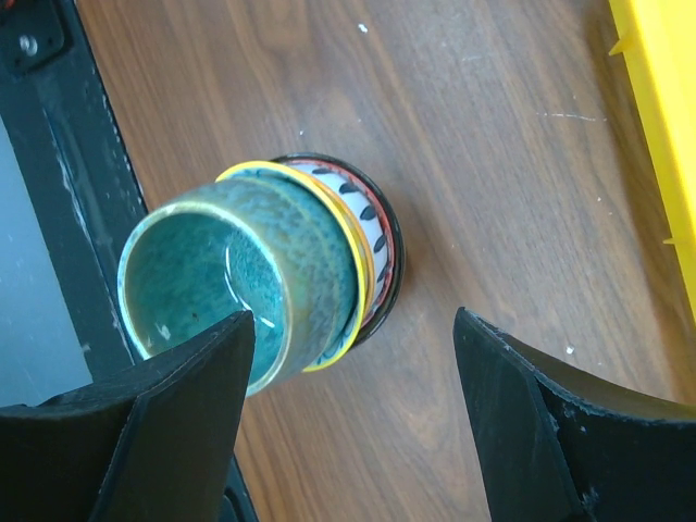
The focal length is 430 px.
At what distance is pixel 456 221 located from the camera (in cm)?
30.9

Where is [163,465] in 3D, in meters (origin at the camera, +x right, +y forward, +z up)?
(-0.036, 0.079, -0.037)

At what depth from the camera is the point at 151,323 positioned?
0.702 feet

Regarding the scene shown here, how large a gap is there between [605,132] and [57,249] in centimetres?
46.2

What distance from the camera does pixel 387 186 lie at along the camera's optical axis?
0.319m

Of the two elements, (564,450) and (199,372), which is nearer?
(564,450)

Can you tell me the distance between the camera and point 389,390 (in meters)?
0.331

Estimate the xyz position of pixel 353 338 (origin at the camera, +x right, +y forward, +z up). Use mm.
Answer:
(-1, 219, -36)

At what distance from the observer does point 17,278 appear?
1.331 ft

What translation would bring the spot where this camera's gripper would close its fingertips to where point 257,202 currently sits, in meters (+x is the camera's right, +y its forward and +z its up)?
(-0.041, 0.034, 0.046)

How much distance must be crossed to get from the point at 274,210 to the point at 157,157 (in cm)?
23.7

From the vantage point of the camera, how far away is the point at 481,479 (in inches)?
12.53

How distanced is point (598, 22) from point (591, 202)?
117 mm

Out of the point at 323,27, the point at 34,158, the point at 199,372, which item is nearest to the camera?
the point at 199,372

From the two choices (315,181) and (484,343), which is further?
(315,181)

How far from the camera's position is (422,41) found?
30.5 cm

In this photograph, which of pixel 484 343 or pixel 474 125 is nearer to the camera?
pixel 484 343

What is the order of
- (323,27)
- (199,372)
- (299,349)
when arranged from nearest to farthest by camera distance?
(199,372)
(299,349)
(323,27)

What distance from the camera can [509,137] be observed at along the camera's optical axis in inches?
11.63

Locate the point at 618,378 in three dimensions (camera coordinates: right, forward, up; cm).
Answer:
(17.9, 29.0, -7.6)

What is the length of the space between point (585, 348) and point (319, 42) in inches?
11.63

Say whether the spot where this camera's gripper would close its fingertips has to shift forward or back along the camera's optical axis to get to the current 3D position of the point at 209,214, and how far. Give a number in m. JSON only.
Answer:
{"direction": "forward", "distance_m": 0.025}

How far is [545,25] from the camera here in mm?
285

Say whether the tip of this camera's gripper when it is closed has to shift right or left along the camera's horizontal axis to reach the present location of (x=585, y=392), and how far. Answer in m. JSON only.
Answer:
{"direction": "right", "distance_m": 0.042}

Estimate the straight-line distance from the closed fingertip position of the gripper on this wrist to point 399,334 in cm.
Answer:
18.2

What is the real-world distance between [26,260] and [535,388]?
474 mm
